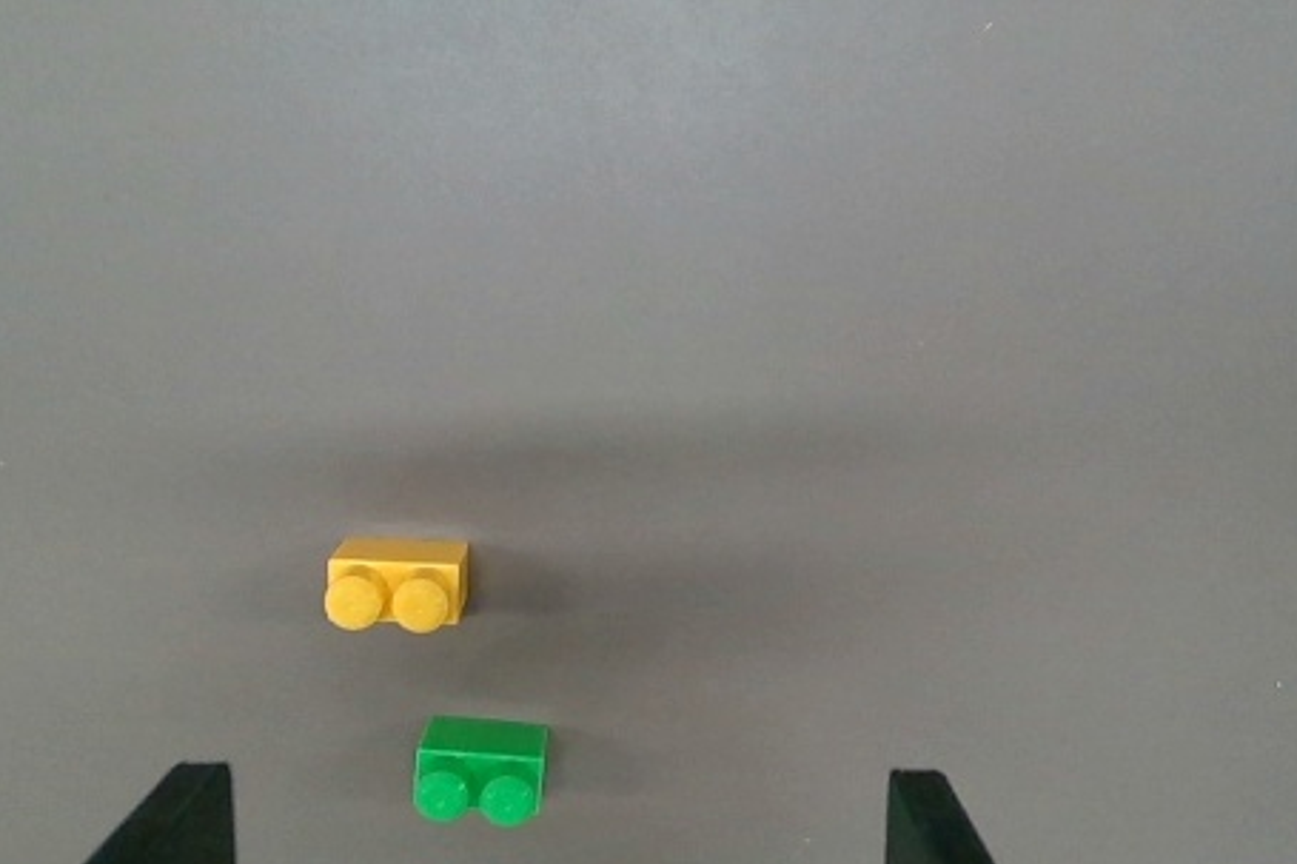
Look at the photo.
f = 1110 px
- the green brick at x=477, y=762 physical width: 0.06 meters
